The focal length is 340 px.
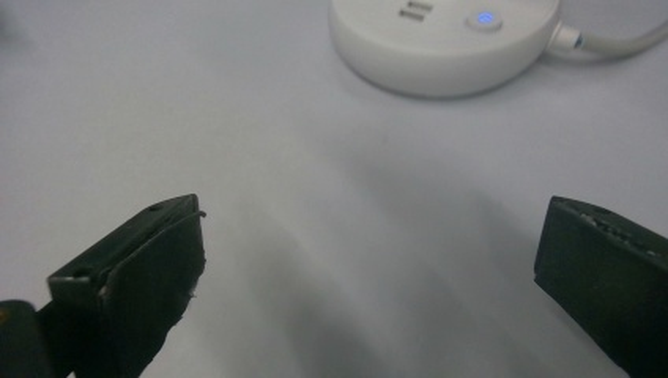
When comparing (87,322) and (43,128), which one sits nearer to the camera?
(87,322)

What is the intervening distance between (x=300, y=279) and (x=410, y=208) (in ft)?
0.176

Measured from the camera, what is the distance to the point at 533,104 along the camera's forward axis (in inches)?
6.59

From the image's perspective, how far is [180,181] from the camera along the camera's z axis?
0.163 metres

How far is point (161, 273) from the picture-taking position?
69 mm

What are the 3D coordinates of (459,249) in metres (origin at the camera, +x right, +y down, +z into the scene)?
(0.049, 0.024, 0.132)

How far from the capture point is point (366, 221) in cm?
14.2

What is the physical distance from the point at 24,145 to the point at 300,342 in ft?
0.614

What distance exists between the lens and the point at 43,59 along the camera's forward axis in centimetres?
22.7

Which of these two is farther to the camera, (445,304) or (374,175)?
(374,175)

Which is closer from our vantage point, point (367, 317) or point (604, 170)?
point (367, 317)

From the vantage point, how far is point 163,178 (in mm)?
165

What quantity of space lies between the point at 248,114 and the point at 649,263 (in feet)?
0.549

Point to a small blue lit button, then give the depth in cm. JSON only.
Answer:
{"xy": [482, 21], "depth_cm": 15.6}

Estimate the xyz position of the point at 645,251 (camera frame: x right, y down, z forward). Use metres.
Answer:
(0.058, 0.012, 0.063)

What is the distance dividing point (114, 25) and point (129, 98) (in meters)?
0.084

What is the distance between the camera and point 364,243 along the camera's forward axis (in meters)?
0.137

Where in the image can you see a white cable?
(623, 41)

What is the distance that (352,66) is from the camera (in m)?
0.191
